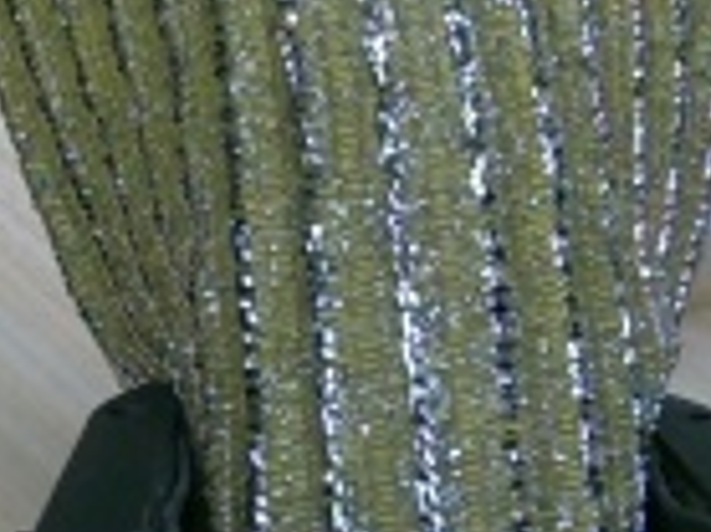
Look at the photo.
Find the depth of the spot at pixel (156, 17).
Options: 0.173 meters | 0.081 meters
0.081 meters
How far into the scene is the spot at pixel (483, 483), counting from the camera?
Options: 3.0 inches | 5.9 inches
3.0 inches
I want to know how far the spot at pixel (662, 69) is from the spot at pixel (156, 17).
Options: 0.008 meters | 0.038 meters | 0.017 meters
0.038 meters
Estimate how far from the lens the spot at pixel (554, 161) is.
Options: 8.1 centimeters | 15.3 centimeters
8.1 centimeters
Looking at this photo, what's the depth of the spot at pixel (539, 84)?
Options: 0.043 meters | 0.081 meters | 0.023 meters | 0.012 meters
0.081 meters
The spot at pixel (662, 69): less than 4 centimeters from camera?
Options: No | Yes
No
